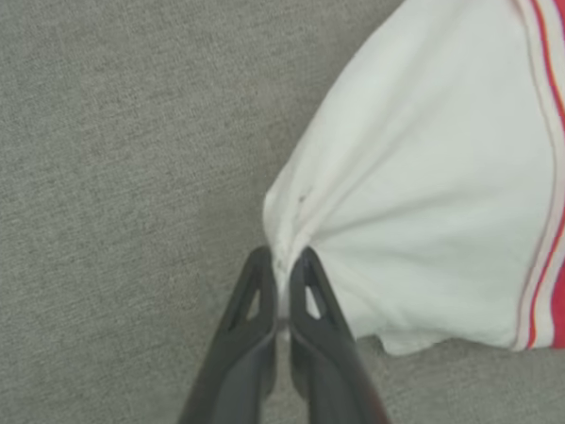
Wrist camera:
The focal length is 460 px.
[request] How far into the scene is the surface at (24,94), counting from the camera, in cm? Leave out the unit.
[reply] 18.8
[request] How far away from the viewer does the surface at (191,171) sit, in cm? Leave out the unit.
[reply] 18.7
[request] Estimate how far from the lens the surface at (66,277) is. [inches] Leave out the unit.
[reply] 7.1
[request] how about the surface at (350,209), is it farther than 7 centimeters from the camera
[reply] Yes
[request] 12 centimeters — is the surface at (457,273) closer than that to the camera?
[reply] No
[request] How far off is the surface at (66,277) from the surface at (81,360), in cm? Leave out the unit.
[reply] 3.4
